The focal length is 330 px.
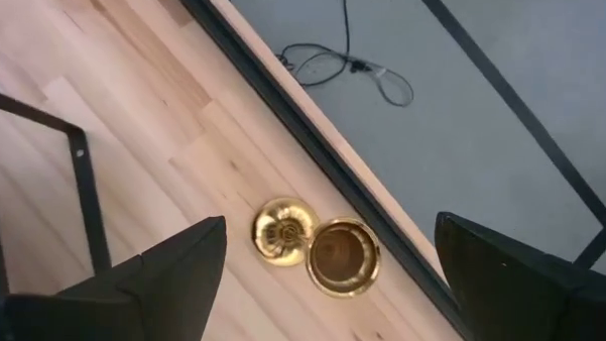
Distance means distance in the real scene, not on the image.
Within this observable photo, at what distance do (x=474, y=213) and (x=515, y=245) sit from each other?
1.359 metres

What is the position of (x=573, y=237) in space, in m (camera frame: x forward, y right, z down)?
(1.335, 1.115, 0.276)

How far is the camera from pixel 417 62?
1.314 meters

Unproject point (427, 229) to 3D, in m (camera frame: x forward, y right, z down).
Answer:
(1.240, 0.471, 0.224)

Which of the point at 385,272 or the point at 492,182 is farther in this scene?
the point at 492,182

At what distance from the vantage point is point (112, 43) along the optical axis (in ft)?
1.033

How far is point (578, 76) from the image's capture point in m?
1.431

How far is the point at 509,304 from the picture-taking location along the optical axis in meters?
0.075

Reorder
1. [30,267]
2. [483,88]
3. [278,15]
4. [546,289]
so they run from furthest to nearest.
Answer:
[483,88] > [278,15] > [30,267] > [546,289]

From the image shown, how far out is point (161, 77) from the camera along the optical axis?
319mm

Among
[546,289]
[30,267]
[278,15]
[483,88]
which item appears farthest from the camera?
[483,88]

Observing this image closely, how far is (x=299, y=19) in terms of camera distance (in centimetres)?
125.2

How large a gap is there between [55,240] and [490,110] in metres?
1.481

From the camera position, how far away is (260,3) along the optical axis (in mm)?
1233

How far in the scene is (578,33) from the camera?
1458 mm

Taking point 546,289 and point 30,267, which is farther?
point 30,267

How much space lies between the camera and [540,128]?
1.371 m

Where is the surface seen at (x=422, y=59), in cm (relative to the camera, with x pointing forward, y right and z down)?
(132.0, 48.6, -45.2)

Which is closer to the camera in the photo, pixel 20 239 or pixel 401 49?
pixel 20 239

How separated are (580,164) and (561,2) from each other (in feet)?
2.428

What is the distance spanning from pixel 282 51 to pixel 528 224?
1.194 m

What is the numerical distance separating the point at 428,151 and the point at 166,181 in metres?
1.151

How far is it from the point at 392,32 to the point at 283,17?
1.447 ft
